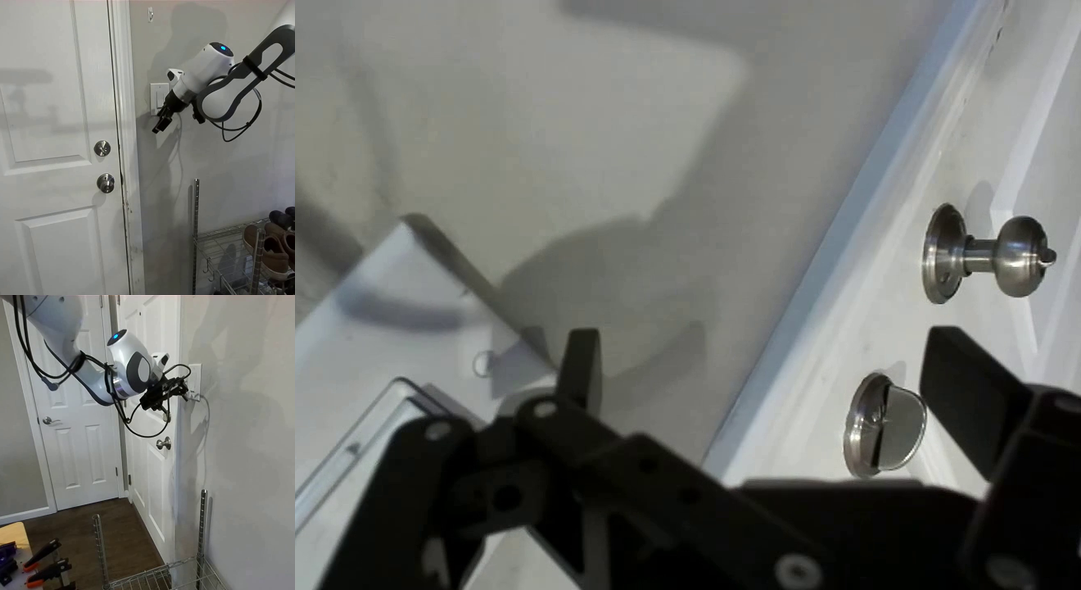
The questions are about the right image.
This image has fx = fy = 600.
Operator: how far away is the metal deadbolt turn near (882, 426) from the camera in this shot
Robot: Somewhere near 35.5 cm.
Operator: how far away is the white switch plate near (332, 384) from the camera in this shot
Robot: Somewhere near 12.7 cm.
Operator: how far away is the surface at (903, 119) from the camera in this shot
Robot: Somewhere near 32.8 cm.
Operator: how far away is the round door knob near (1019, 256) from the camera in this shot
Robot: Somewhere near 38.3 cm.
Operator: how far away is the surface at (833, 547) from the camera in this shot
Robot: Somewhere near 8.2 cm.
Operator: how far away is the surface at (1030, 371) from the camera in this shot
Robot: Somewhere near 66.0 cm.
